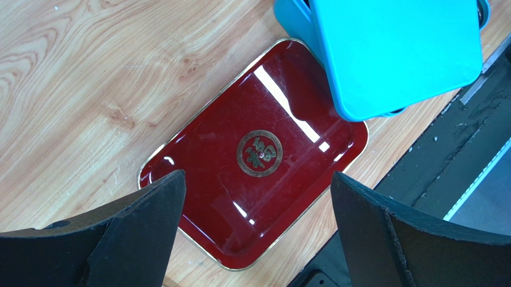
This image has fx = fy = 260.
**How much distance separates the camera from the gold emblem? I need it in cm. Round it. Reply in plain English.**
It's 30cm away.

**Test item: indicate whether the blue lid is located left or right of the gripper. Reply in plain English.**
Going by the photo, right.

**How far is it, along the gripper's heading, from the fingertips to the blue lid? I need it in cm. Round it. Reply in plain English.**
That'd be 15cm.

